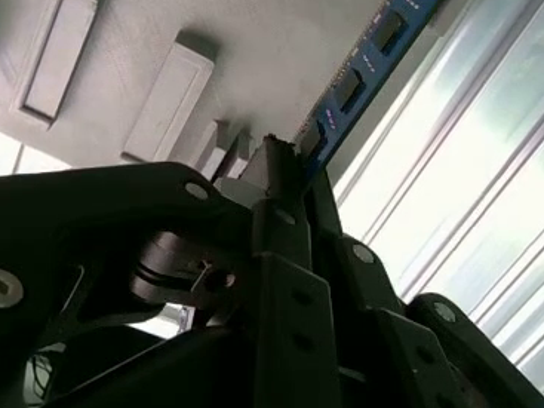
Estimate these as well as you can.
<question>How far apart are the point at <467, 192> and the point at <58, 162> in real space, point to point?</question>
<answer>0.19m.</answer>
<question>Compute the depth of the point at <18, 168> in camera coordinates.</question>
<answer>0.26m.</answer>
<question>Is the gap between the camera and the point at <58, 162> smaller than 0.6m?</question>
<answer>Yes.</answer>
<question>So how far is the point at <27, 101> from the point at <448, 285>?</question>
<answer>0.22m.</answer>
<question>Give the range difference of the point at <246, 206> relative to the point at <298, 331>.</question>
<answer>0.04m.</answer>
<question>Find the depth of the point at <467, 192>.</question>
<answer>0.27m.</answer>
